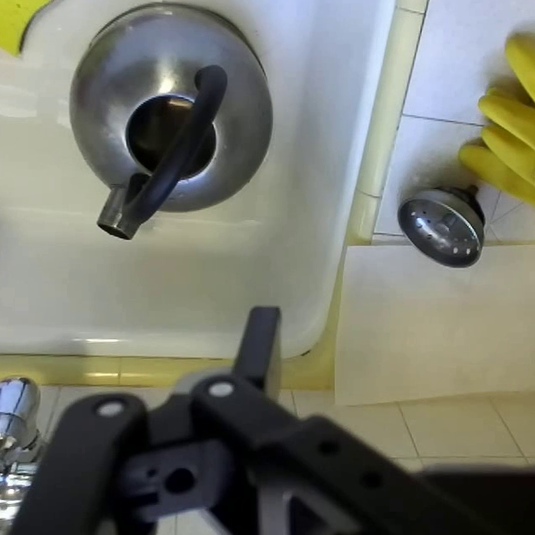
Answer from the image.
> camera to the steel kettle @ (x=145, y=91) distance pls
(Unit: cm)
I'd estimate 52.1 cm.
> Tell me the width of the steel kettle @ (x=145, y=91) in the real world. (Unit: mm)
Maybe 181 mm.
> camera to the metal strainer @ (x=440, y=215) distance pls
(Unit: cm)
Somewhere near 51.8 cm.
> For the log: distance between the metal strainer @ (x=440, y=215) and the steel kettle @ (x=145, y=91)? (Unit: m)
Somewhere around 0.271 m.
